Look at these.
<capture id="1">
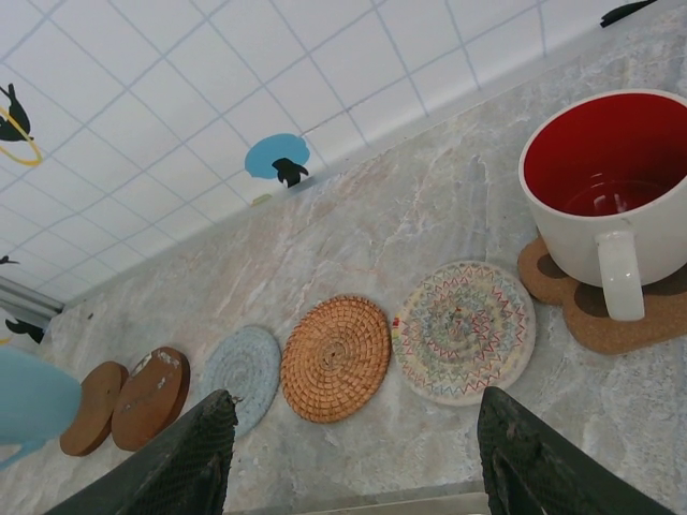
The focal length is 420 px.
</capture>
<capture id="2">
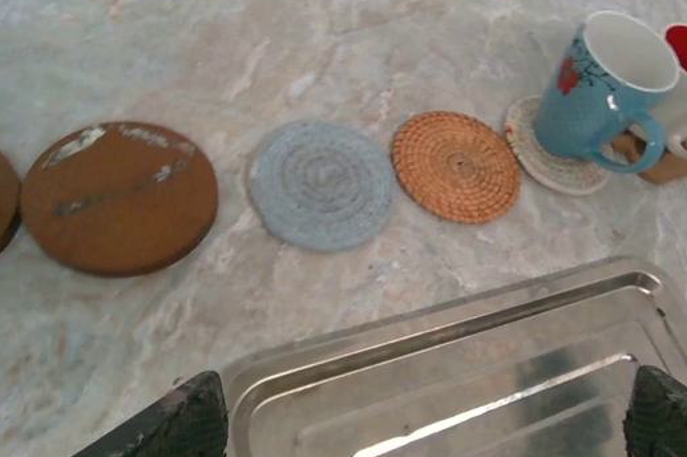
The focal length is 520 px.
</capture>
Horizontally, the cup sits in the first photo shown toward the left.
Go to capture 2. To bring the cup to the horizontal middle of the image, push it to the left.
